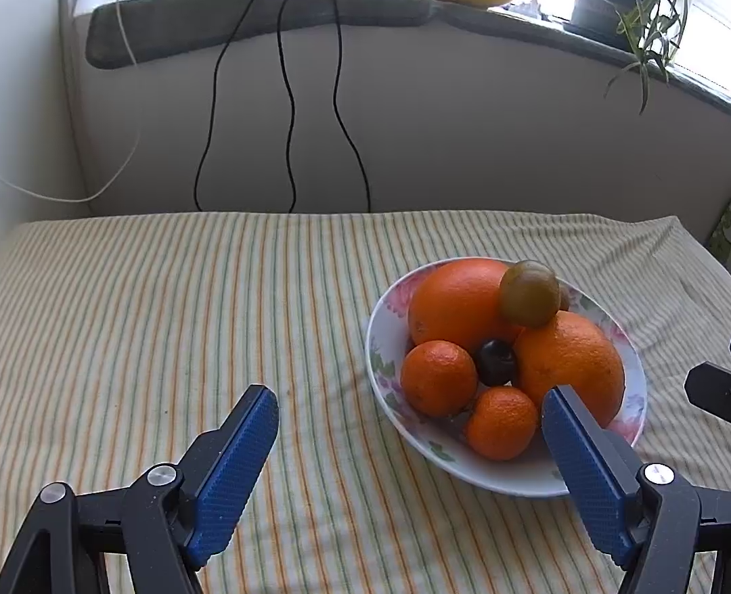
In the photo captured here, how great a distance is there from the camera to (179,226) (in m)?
0.341

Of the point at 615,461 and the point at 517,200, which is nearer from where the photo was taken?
the point at 615,461

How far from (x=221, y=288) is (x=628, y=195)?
659 mm

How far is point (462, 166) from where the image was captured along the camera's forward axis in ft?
1.767

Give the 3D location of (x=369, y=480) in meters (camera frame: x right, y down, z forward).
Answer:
(0.000, 0.095, 0.200)

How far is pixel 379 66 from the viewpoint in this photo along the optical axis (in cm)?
43.0

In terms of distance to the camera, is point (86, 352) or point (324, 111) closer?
point (86, 352)

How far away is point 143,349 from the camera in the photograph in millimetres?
248

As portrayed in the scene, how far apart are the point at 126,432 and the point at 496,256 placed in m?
0.318

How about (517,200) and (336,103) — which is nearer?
(336,103)

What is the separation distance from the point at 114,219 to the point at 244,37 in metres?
0.240

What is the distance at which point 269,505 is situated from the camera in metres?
0.184

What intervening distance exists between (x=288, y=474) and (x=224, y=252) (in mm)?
189

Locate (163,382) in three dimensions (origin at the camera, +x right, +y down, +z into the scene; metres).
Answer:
(-0.126, 0.054, 0.233)

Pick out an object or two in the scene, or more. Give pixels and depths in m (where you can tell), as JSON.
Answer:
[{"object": "window ledge", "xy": [351, 9]}, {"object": "bowl", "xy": [629, 422], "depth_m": 0.198}]

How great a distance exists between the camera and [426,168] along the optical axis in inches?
21.15

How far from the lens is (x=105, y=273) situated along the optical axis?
291 mm

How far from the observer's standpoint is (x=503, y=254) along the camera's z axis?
0.356 m
